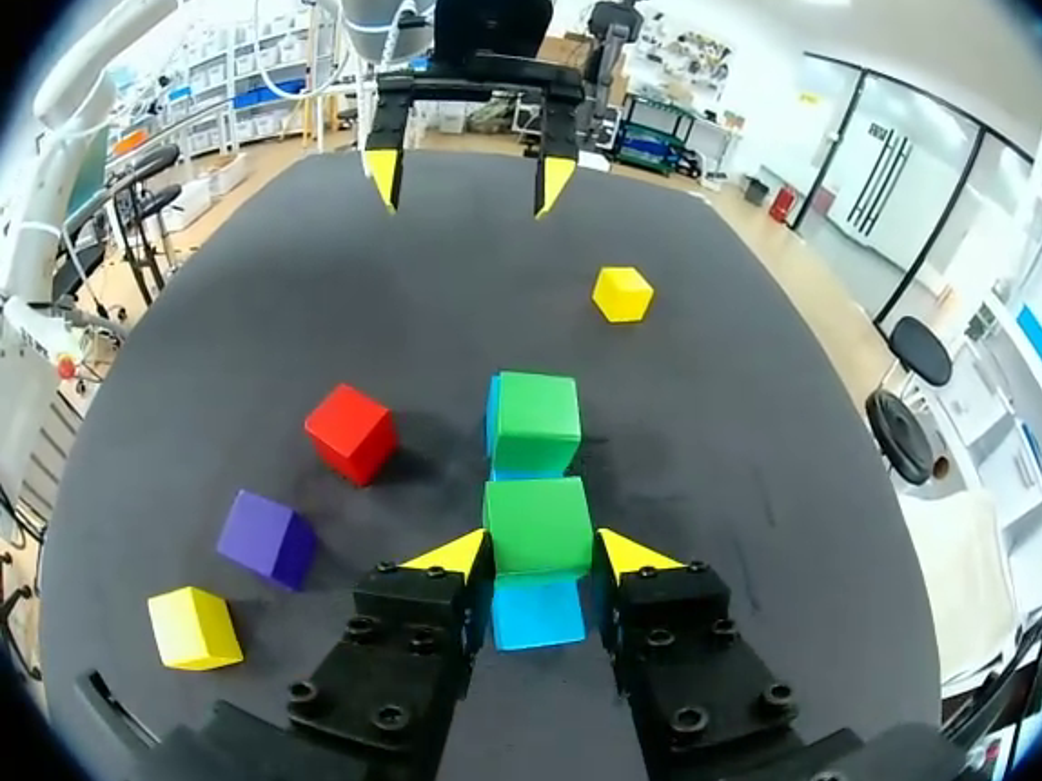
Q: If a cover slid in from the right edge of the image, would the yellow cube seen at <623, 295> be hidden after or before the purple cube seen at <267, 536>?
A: Before.
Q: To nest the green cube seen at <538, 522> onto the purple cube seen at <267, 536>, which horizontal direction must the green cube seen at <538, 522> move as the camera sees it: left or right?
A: Left.
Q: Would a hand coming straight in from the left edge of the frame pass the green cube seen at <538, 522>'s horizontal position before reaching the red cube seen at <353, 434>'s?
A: No.
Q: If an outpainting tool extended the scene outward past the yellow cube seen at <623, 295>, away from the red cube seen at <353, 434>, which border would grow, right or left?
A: Right.
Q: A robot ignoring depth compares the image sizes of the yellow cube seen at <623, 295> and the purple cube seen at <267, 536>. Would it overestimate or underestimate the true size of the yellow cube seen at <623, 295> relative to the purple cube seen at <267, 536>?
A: Underestimate.
